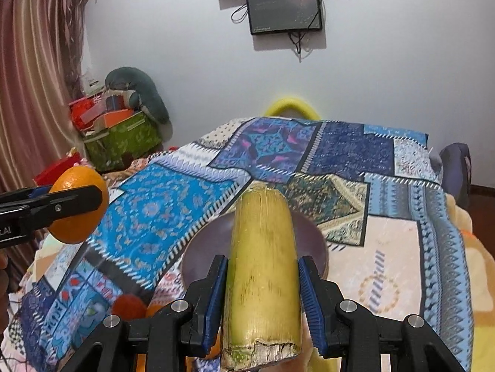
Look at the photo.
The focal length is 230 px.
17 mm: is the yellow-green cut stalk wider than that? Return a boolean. true
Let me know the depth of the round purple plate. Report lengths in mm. 291 mm
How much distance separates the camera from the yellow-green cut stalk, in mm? 92 mm
